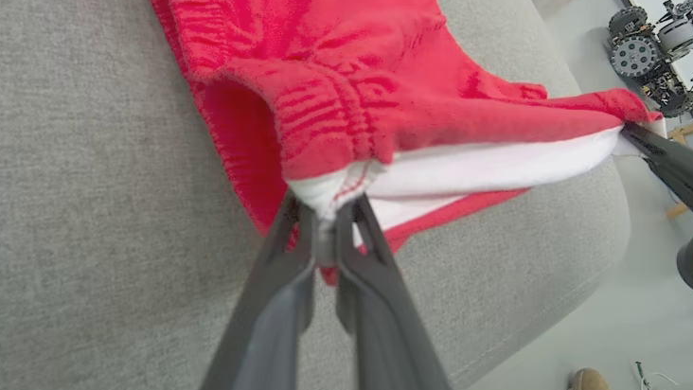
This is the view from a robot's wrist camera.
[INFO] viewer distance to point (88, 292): 12.7 cm
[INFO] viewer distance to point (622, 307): 128.6 cm
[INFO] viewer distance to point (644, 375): 121.2 cm
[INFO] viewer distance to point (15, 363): 11.2 cm
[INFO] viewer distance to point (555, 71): 48.8 cm
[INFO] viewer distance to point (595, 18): 292.1 cm
